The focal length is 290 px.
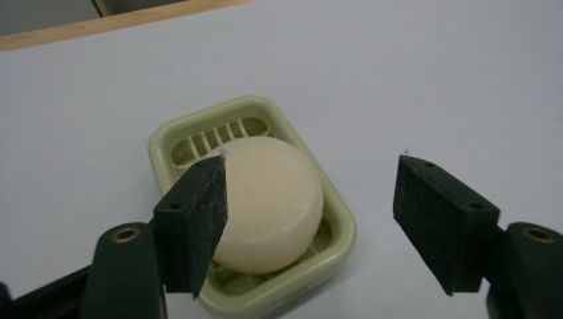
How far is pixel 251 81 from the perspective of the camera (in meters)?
0.251

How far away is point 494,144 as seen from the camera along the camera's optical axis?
0.716 feet

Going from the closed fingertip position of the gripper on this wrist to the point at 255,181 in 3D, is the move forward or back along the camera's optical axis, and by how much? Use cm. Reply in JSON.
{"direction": "forward", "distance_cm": 2.9}

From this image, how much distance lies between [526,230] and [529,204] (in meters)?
0.166

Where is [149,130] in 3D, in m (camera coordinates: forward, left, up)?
(0.218, 0.100, 0.022)

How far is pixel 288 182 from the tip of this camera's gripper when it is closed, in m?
0.032

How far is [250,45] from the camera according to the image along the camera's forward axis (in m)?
0.279

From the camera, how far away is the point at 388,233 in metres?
0.177

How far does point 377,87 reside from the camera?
0.251 meters

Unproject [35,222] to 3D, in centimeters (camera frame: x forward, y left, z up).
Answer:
(17.6, 15.2, -3.9)

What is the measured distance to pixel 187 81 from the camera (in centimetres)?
24.9

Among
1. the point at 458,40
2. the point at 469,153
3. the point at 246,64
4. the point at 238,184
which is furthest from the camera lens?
the point at 458,40

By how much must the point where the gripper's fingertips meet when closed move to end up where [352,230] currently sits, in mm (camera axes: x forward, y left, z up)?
(30, -26, -28)

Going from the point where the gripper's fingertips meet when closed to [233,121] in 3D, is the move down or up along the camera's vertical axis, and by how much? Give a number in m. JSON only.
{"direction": "up", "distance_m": 0.033}

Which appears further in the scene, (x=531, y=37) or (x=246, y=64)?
(x=531, y=37)

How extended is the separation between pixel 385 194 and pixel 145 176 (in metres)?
0.163

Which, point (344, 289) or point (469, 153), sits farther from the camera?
point (469, 153)

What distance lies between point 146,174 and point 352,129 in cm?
15.3

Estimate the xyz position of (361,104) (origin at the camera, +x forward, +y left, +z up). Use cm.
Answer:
(23.8, -6.6, 4.6)

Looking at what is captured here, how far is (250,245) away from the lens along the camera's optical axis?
13.1cm

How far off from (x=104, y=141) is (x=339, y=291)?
0.629 feet

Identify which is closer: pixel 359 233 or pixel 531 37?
pixel 359 233

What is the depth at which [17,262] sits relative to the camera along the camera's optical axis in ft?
0.534

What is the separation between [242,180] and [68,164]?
0.142m

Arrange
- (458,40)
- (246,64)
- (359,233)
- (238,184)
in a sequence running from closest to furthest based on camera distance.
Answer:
1. (238,184)
2. (359,233)
3. (246,64)
4. (458,40)

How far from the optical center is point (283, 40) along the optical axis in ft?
0.936

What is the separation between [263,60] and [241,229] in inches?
7.19
